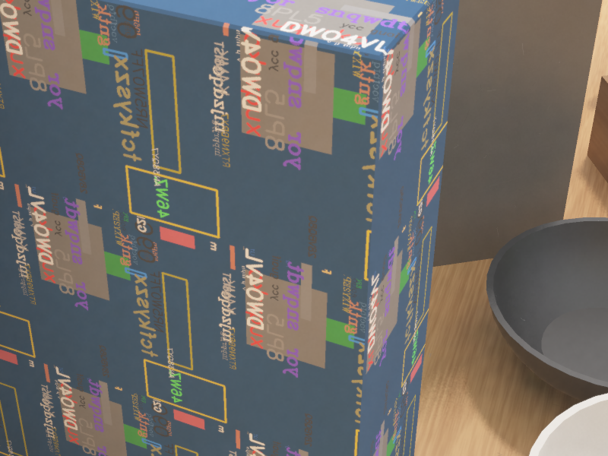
Calculate the distance from the point at (367, 48) to the point at (600, 448). Give it in cm. Just the number.
Answer:
23.2
Tell me how far into the scene the point at (49, 399) sits, measured from the camera. Give it in cm. Just the number.
Answer:
39.0
Please tell me the depth of the point at (171, 41) as seen from the camera. Give it in cm. Just the number.
Answer:
28.5
